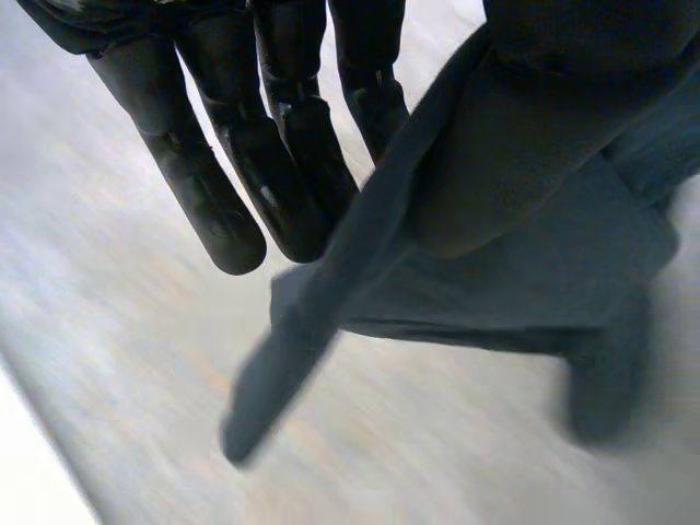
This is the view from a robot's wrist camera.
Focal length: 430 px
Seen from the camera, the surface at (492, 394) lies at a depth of 51.9 centimetres.
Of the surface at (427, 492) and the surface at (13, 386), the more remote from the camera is the surface at (13, 386).
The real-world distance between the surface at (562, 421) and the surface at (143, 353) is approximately 55.5 centimetres.
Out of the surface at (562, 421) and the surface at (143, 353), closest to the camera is the surface at (562, 421).
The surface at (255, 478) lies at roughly 53.7 centimetres from the camera.
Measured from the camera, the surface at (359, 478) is 51.8 centimetres away.
